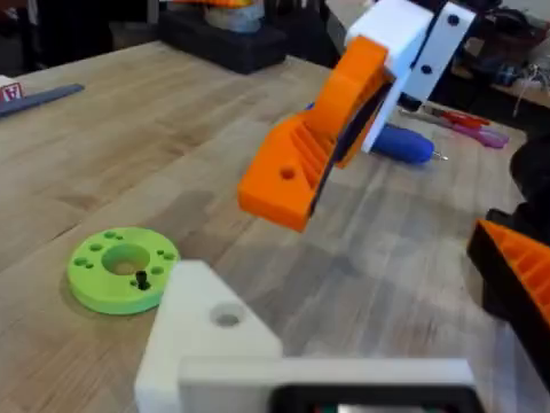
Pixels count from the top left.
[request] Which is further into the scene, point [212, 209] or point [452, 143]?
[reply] Point [452, 143].
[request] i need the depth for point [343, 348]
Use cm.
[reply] 34 cm.
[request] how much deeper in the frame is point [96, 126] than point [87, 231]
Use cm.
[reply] 16 cm.
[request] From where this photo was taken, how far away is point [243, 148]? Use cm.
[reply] 58 cm.
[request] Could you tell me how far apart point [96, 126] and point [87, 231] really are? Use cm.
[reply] 21 cm.
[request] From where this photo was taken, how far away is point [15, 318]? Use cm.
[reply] 31 cm.
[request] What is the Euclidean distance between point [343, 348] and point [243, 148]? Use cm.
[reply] 33 cm.
